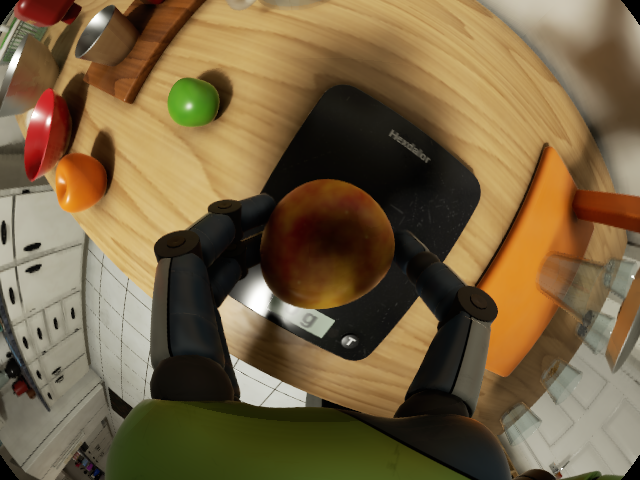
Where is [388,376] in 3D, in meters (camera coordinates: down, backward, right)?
(0.166, -0.240, 0.083)

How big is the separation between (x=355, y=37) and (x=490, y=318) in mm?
252

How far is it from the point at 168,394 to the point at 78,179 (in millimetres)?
282

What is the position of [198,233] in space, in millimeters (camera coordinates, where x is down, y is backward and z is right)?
(-2, -78, -45)

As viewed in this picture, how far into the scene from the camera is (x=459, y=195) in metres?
0.178

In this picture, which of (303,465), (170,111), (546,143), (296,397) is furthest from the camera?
(296,397)

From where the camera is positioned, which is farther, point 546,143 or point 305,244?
point 546,143

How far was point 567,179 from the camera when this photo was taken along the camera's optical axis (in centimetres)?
16.2

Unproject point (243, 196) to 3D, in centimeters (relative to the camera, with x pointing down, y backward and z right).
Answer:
(-4.0, -20.3, -7.0)

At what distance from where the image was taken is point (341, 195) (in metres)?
0.096

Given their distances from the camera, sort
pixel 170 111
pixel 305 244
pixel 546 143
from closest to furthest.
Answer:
pixel 305 244 → pixel 170 111 → pixel 546 143

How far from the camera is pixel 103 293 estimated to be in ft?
4.041

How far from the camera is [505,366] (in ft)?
0.709

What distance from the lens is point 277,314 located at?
0.676ft

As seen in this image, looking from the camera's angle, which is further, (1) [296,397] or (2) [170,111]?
(1) [296,397]

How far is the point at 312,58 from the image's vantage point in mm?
174

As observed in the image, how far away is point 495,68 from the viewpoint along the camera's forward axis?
0.528 feet

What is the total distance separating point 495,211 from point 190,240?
0.867ft

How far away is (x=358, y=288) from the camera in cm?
10.3

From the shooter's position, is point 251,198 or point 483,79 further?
point 483,79

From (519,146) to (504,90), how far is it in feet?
0.224

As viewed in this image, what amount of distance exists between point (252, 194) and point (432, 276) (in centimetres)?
16.6

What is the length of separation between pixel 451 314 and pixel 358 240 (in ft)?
0.163
